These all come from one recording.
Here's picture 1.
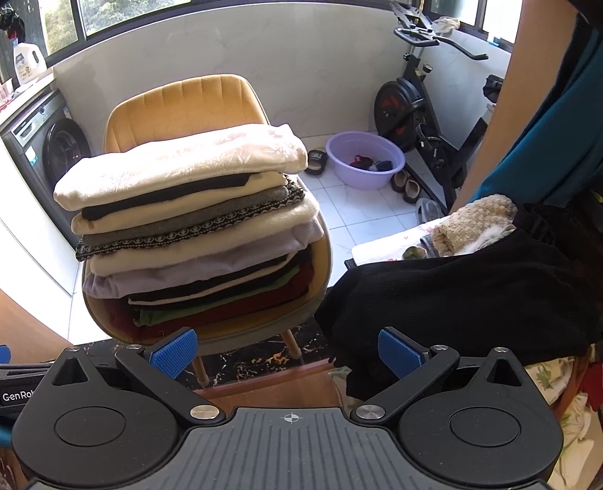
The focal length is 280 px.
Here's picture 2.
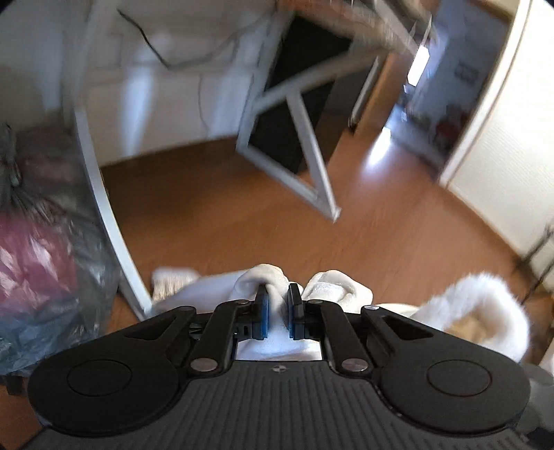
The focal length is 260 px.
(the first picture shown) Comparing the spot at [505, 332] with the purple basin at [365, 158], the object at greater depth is the purple basin at [365, 158].
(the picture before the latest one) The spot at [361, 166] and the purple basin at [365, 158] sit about 8.9 cm from each other.
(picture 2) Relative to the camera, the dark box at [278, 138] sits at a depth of 115.8 cm.
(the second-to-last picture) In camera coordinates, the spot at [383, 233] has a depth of 140.4 cm.
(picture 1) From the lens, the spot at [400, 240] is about 65.3 cm away.
